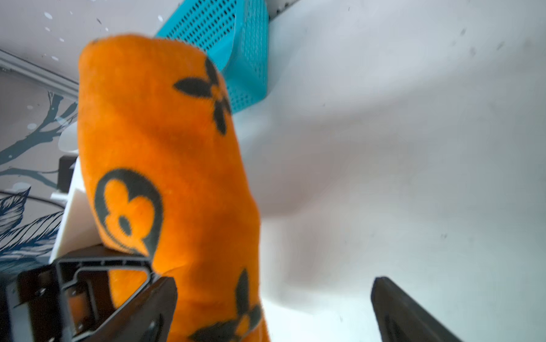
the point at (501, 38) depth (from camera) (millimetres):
193
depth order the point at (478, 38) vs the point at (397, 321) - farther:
point at (478, 38)
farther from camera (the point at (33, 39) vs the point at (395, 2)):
point at (33, 39)
